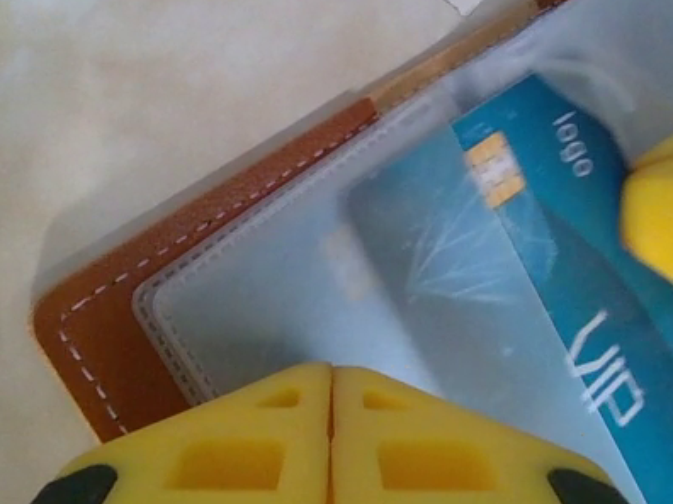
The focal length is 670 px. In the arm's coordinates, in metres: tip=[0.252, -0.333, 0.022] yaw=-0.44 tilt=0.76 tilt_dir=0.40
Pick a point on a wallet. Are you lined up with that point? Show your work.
Wallet: pixel (130, 375)
Where the gripper would land if lowered straight down: (300, 387)
Gap right in the image: about -0.026 m
Gap up in the image: about 0.006 m
Image right, in the arm's axes = (cos(yaw), sin(yaw)) = (cos(-0.44), sin(-0.44)) = (0.905, -0.426)
Image up, in the arm's axes = (-sin(yaw), cos(yaw)) = (0.426, 0.905)
Move = gap right * image right + gap up * image up = -0.026 * (0.905, -0.426) + 0.006 * (0.426, 0.905) = (-0.021, 0.017) m
Goal = tip + move = (0.252, -0.333) + (-0.021, 0.017) = (0.231, -0.316) m
Length of the move = sqrt((-0.021)^2 + 0.017^2) = 0.027 m
Lined up (within 0.02 m)? 0.027 >= 0.02, so no
